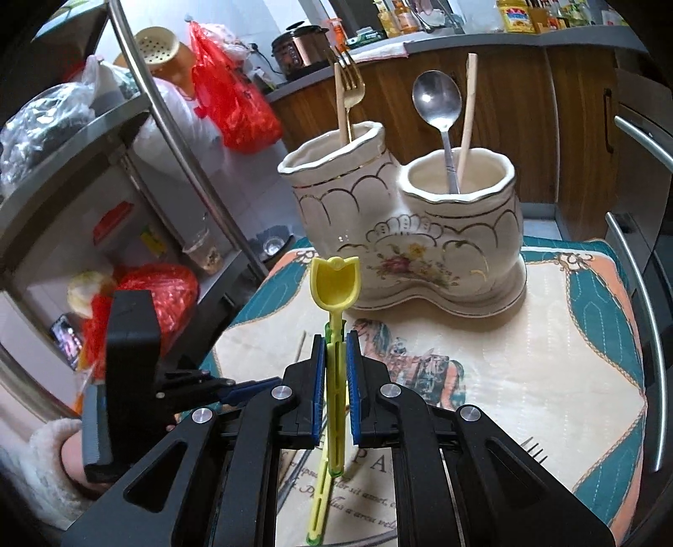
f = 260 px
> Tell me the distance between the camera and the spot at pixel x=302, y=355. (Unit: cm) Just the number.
24.0
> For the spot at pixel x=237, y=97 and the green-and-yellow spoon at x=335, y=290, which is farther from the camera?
spot at pixel x=237, y=97
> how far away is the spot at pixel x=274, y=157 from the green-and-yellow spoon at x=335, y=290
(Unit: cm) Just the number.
116.9
